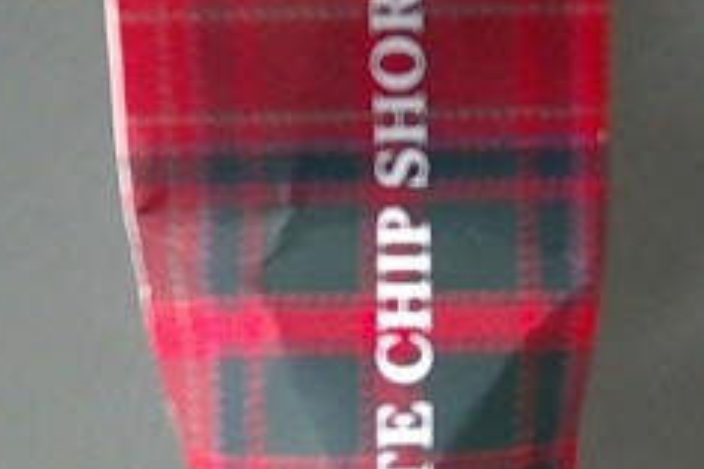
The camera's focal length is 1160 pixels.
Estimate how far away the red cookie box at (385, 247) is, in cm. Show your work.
True span ≈ 3.3 cm
Opposite edges: (134, 259), (603, 238)
Apparent span = sqrt((603 - 134)^2 + (259 - 238)^2) = 469 px
Distance = focal length * true span / apparent span = 1160 * 3.3 / 469 = 8.2 cm
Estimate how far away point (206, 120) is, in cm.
7.9
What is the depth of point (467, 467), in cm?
8.3
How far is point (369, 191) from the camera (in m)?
0.08
